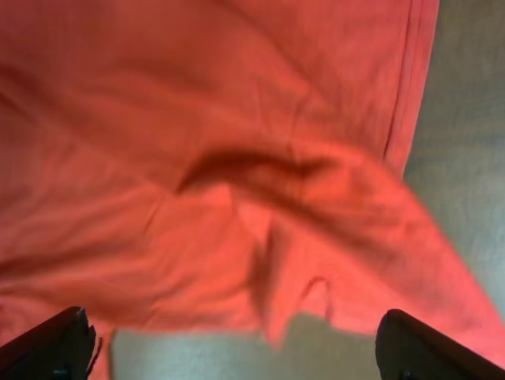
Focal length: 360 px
Euclidean distance to the fabric at column 148, row 147 from fingertips:
22.6 cm
